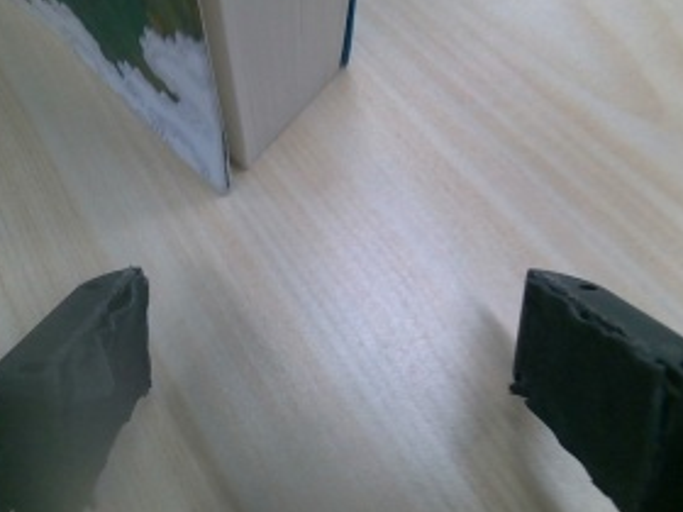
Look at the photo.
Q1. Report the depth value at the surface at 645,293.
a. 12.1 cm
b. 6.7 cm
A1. a

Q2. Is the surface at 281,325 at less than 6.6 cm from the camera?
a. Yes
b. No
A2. b

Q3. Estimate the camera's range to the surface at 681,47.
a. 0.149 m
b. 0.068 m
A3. a

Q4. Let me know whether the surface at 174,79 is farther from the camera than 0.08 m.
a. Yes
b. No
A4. a

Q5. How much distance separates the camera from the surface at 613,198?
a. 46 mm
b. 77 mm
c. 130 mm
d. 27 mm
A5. c

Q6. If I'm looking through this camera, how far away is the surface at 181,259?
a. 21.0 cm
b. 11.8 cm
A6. b

